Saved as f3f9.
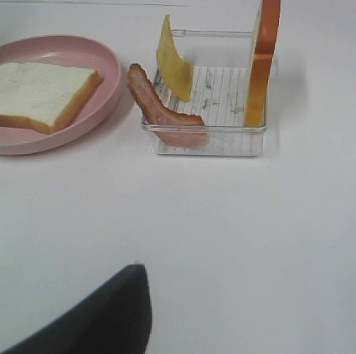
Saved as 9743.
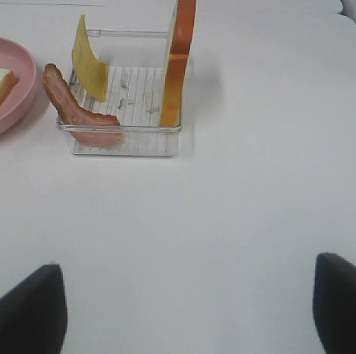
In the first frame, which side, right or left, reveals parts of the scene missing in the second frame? Left
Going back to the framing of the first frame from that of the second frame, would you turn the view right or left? Left
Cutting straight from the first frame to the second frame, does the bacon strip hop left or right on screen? Left
